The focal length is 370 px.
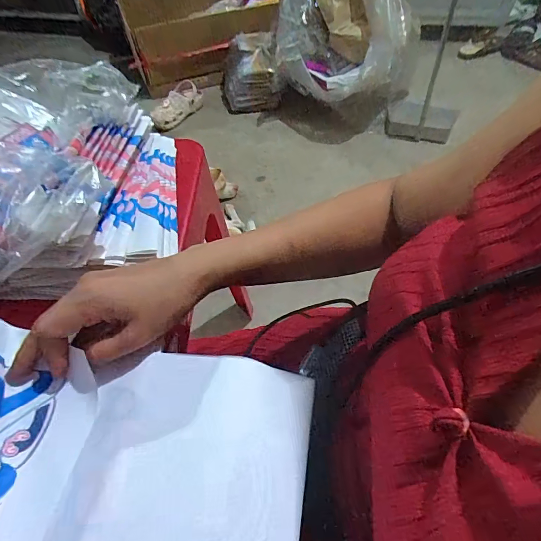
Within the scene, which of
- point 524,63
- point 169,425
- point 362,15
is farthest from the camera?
point 524,63

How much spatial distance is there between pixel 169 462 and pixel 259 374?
82 mm

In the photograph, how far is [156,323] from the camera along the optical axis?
28.6cm

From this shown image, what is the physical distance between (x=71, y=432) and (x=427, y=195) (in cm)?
34.0

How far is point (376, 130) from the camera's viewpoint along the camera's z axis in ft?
4.549

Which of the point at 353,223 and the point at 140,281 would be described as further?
the point at 353,223

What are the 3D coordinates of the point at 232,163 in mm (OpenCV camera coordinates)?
(-125, -355, 1219)

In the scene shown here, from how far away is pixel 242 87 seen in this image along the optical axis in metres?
1.414

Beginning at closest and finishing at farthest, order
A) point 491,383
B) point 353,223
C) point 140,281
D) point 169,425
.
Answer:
point 491,383
point 169,425
point 140,281
point 353,223

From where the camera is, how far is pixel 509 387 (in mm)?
148

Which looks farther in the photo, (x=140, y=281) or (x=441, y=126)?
(x=441, y=126)

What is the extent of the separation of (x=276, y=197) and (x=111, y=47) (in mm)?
1441

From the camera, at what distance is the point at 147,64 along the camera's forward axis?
54.03 inches

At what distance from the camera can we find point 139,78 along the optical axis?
4.730 ft

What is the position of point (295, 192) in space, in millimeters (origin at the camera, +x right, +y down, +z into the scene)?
(83, -259, 1230)

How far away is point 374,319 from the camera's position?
0.242m

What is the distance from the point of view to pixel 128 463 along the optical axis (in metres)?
0.244

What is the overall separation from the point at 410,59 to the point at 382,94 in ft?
0.650

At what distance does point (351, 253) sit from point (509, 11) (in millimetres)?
2107

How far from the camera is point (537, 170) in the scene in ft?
0.564

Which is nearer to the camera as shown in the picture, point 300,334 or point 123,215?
point 123,215

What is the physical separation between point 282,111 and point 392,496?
4.587 ft

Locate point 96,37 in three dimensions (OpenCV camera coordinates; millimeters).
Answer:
(-884, -1181, 1876)
